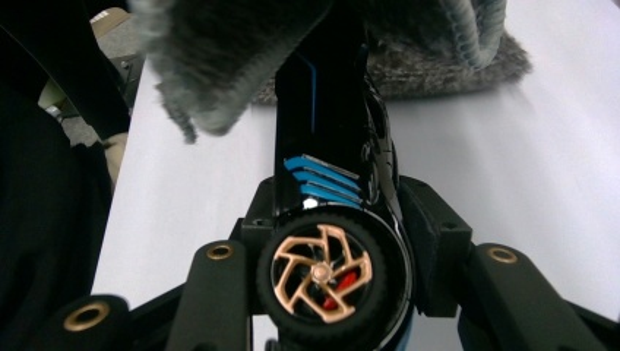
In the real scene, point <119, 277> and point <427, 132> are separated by 16 centimeters, point to point.
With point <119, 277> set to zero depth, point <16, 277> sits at 6 centimeters.
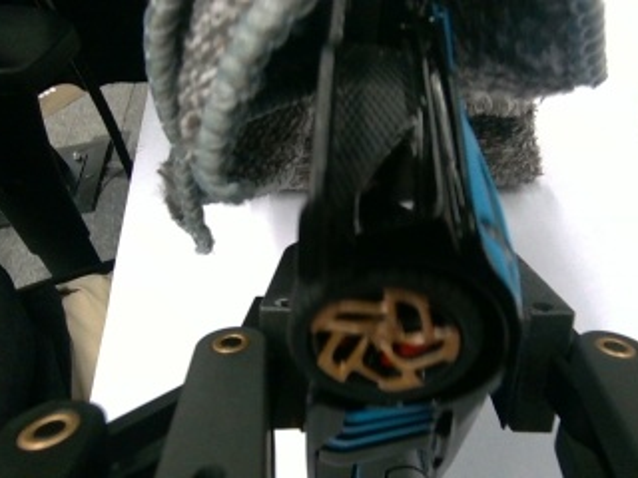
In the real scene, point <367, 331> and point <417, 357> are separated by 1 centimeter, point to point.
